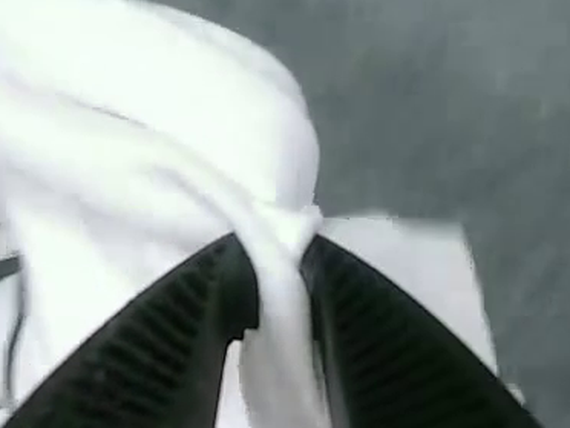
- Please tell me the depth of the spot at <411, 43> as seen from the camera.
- 10.6 inches.
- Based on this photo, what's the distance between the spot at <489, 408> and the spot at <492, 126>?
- 8.0 inches.
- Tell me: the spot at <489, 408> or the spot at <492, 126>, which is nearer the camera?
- The spot at <489, 408>.
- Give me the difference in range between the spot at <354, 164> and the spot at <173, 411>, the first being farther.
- 6.8 inches.
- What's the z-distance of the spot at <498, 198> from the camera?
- 10.8 inches.
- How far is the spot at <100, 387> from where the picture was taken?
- 3.7 inches.
